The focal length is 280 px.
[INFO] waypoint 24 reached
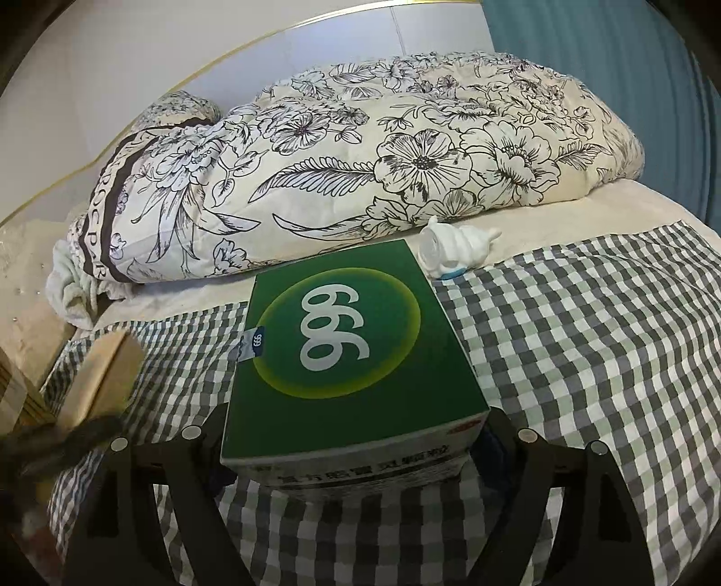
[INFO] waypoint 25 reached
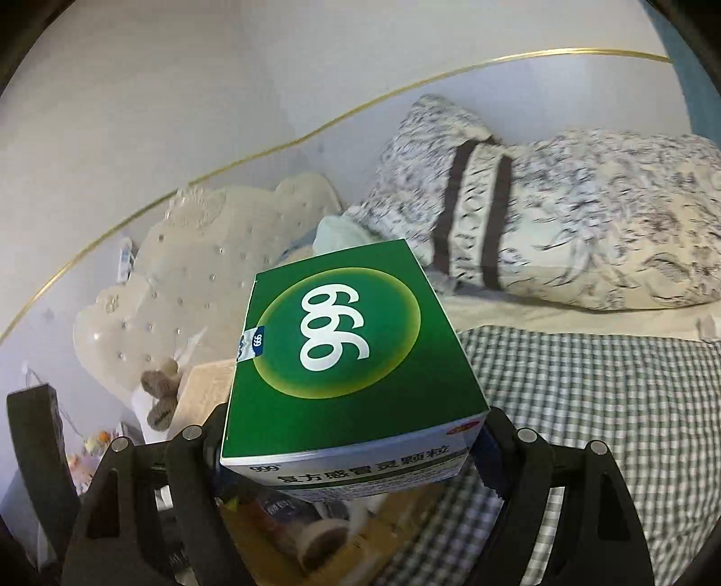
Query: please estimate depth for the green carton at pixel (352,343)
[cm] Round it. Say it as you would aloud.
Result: Nine centimetres
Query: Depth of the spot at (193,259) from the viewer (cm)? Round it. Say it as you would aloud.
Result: One hundred three centimetres
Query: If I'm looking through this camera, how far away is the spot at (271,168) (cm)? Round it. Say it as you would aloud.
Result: One hundred thirty-eight centimetres
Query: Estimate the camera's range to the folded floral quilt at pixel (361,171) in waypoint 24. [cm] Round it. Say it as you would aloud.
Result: Twenty-six centimetres
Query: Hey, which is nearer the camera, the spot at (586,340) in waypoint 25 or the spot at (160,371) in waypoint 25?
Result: The spot at (586,340) in waypoint 25
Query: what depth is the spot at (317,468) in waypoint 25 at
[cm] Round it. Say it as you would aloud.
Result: Seven centimetres
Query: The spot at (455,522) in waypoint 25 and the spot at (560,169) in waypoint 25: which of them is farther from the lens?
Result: The spot at (560,169) in waypoint 25
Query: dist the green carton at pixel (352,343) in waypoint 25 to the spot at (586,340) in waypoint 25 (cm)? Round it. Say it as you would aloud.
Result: Forty-four centimetres
